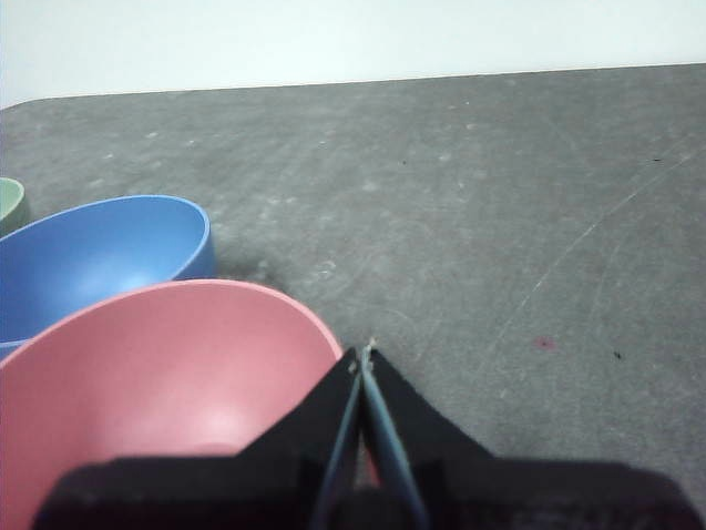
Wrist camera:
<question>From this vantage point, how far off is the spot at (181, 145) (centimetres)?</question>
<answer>64.3 cm</answer>
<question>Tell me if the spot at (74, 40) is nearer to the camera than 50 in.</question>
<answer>yes</answer>
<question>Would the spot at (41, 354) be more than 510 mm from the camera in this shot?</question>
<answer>no</answer>
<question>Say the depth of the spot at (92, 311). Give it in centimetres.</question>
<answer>21.8 cm</answer>
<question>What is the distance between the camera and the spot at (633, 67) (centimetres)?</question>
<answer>65.9 cm</answer>
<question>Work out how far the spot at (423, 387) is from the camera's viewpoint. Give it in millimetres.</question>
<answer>271 mm</answer>
